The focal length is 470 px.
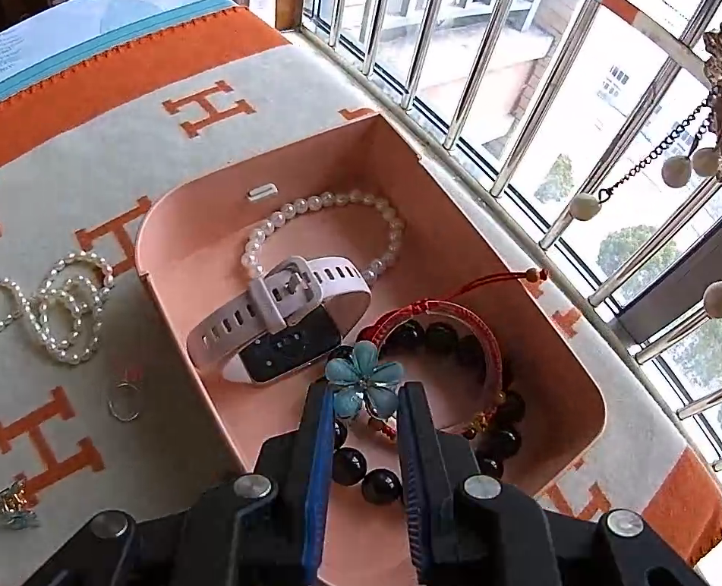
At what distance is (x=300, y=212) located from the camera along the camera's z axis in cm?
23.3

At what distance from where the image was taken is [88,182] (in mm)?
231

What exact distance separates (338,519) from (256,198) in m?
0.144

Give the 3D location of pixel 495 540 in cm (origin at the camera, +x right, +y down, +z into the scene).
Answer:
(2.2, 4.0, 6.5)

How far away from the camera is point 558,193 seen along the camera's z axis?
62.8cm

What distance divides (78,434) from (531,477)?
191mm

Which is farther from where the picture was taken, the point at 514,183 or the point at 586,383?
the point at 514,183

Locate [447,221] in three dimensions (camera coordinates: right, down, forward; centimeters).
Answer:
(3.9, -3.2, 20.6)

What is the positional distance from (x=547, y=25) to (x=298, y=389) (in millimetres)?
551

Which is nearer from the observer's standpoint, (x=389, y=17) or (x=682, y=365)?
(x=682, y=365)

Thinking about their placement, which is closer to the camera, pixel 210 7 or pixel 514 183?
pixel 210 7

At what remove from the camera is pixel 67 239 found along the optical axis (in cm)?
21.3

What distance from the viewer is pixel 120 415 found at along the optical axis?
0.178 m

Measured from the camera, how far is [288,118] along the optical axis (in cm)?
27.2

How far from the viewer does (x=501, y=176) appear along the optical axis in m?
0.686

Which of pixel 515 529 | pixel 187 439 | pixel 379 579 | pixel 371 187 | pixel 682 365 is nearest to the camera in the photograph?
pixel 515 529

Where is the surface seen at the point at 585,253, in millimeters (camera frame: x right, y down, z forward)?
(337, -57, 642)

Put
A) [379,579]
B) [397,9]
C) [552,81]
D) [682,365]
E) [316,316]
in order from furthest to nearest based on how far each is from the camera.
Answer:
[397,9] → [682,365] → [552,81] → [316,316] → [379,579]

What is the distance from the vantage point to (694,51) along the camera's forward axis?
1.131 feet

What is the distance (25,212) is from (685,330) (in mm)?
712

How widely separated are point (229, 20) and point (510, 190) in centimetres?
51.9

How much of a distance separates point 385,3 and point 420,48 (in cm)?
11.0

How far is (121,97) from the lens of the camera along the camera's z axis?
10.51 inches
